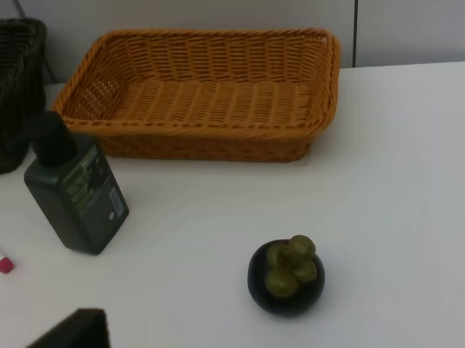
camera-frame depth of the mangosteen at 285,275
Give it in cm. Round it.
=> ~40 centimetres.
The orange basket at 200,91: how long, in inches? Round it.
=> ~13 inches.
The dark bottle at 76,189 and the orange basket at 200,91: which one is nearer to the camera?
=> The dark bottle.
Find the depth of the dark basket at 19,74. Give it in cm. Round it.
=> ~60 centimetres.
